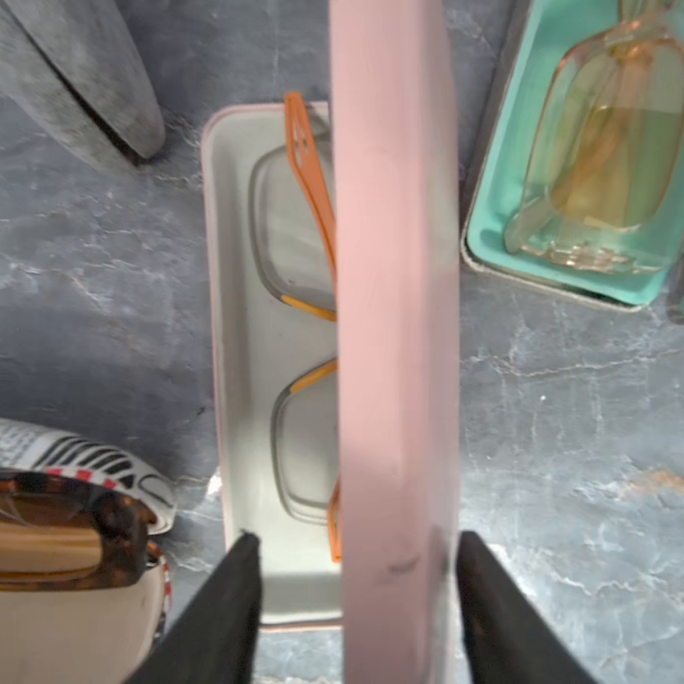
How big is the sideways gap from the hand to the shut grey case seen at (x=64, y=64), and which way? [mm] left by 64 mm
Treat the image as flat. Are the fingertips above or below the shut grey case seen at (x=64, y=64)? below
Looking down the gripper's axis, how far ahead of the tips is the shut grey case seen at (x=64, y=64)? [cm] around 4.0 cm
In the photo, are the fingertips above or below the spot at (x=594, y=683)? above
